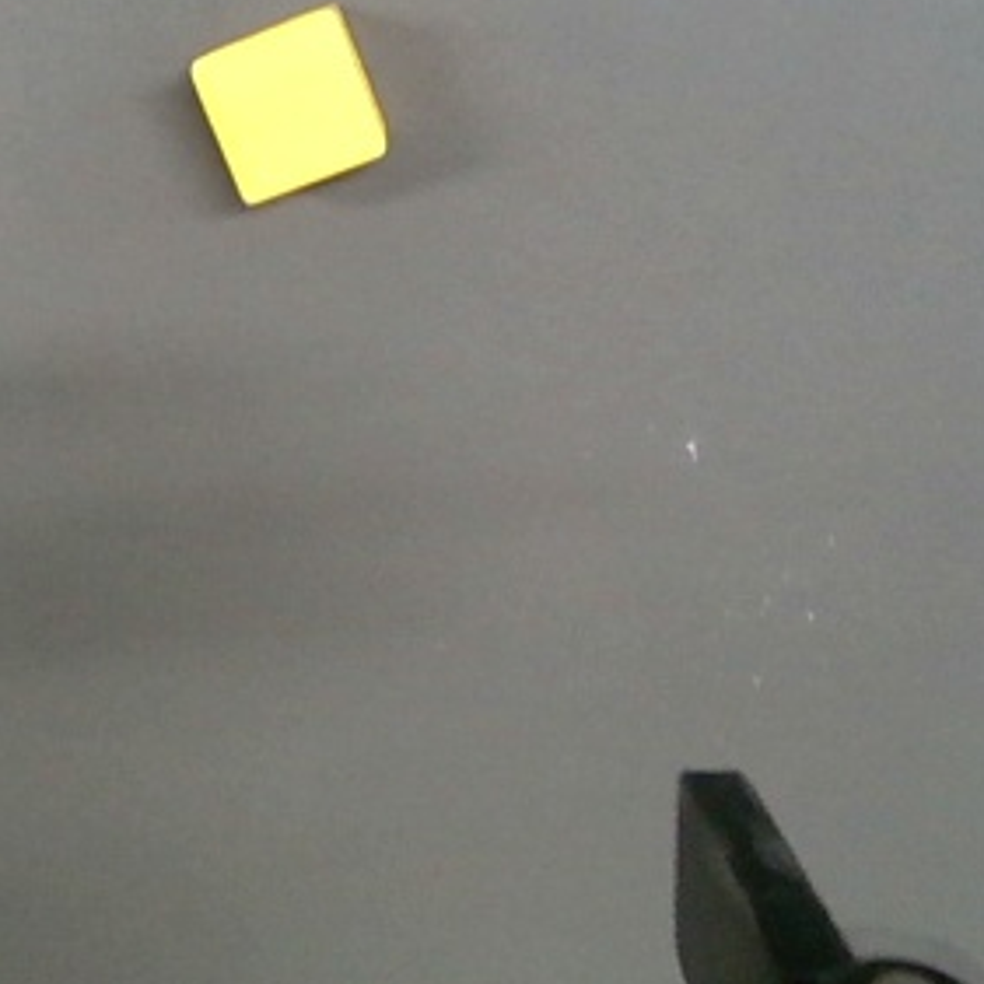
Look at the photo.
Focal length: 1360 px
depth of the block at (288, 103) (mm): 429
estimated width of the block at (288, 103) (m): 0.054
